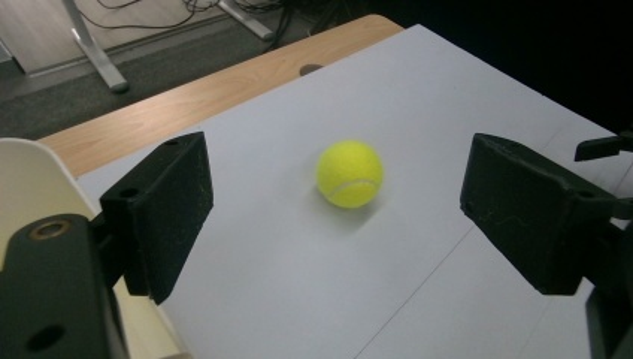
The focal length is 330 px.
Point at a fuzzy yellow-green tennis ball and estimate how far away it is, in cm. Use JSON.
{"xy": [348, 168], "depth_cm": 29.5}
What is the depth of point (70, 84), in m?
1.40
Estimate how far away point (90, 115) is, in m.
1.30
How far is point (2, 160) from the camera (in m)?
0.17
